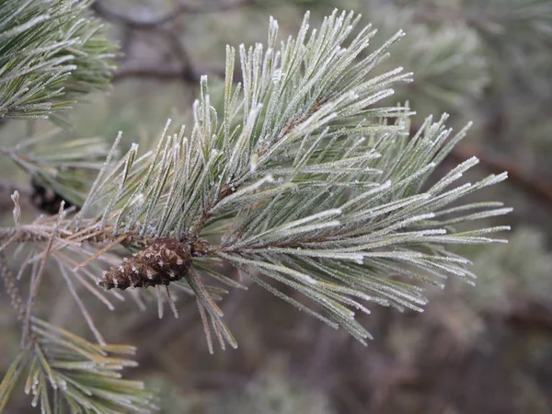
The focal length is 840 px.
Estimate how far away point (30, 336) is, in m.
0.439
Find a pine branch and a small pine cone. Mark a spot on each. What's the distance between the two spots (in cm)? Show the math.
Pine branch: pixel (294, 183), depth ≈ 36.5 cm
Small pine cone: pixel (151, 266), depth ≈ 37.2 cm
Gap across the image ≈ 7.4 cm
Depth gap = 37.2 − 36.5 = 0.7 cm
Straight-line distance = √(gap across the image² + depth gap²) = √(7.4² + 0.7²) = 7.4 cm
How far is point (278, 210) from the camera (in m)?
0.390
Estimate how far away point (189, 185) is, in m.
0.379
